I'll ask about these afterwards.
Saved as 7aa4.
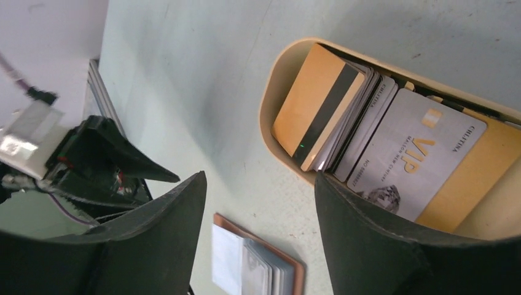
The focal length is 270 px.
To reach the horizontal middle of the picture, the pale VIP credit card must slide left.
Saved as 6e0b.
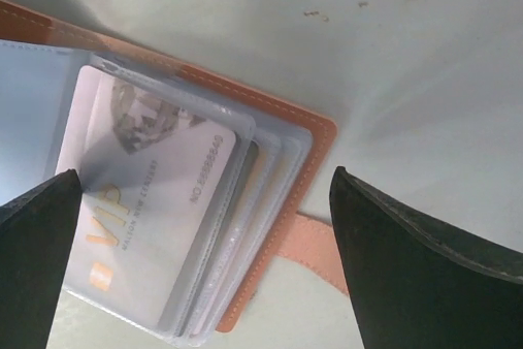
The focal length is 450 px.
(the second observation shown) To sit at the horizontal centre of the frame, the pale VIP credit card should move right.
